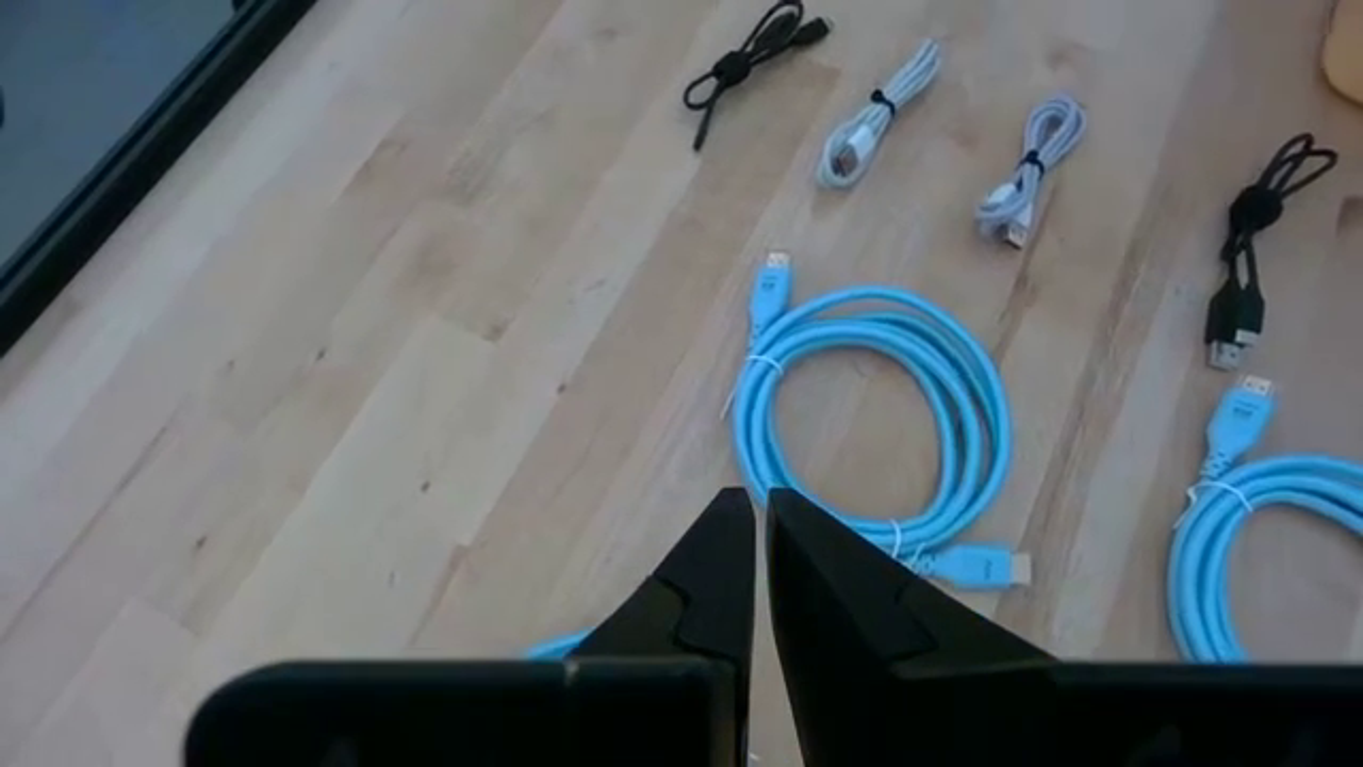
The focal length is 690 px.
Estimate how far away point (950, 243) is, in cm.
37.8
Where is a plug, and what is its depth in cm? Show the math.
Location: (1242, 416)
Edge pixels: (1209, 477), (1263, 378)
Apparent size = sqrt((1263 - 1209)**2 + (477 - 378)**2) = 113 px
True size ~ 5.6 cm
Depth = focal length * true size / apparent size = 690 * 5.6 / 113 = 34.2 cm
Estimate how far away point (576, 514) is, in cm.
34.0
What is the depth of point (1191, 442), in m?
0.335
